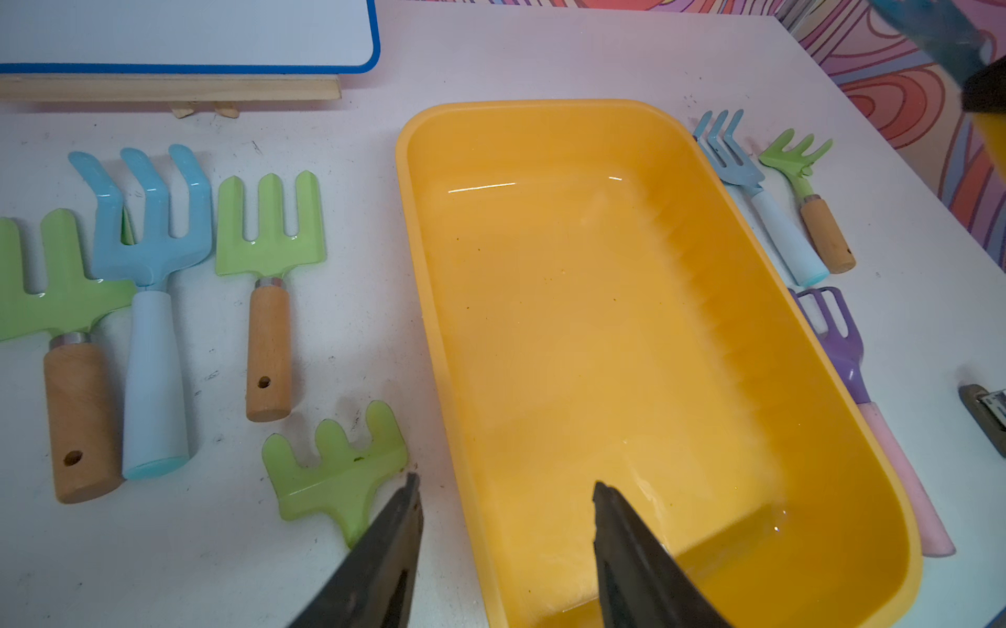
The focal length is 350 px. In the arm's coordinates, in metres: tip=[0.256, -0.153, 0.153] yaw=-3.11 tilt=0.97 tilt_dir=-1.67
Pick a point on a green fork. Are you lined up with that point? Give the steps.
Green fork: at (277, 251)
Spot straight below the gripper: (471, 506)
Error right in the image ≈ -0.142 m
Error up in the image ≈ 0.155 m
Image right, in the arm's axes = (cos(yaw), sin(yaw)) = (cos(-3.11), sin(-3.11)) = (-1.000, -0.032)
Image up, in the arm's axes = (-sin(yaw), cos(yaw)) = (0.032, -1.000)
Move = error right × image right + error up × image up = -0.142 × (-1.000, -0.032) + 0.155 × (0.032, -1.000) = (0.147, -0.150) m
Target = tip + move = (0.256, -0.153) + (0.147, -0.150) = (0.403, -0.303) m
Length of the move = √(0.147² + (-0.150)²) = 0.210 m
Lined up (within 0.02 m)? 0.210 ≥ 0.02, so no
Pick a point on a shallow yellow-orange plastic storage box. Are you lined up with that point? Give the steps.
Shallow yellow-orange plastic storage box: at (630, 362)
Spot straight below the gripper: (471, 506)
Error right in the image ≈ 0.129 m
Error up in the image ≈ 0.095 m
Image right, in the arm's axes = (cos(yaw), sin(yaw)) = (cos(-3.11), sin(-3.11)) = (-1.000, -0.032)
Image up, in the arm's axes = (-sin(yaw), cos(yaw)) = (0.032, -1.000)
Move = error right × image right + error up × image up = 0.129 × (-1.000, -0.032) + 0.095 × (0.032, -1.000) = (-0.126, -0.099) m
Target = tip + move = (0.256, -0.153) + (-0.126, -0.099) = (0.130, -0.252) m
Length of the move = √((-0.126)² + (-0.099)²) = 0.160 m
Lined up (within 0.02 m)? 0.160 ≥ 0.02, so no
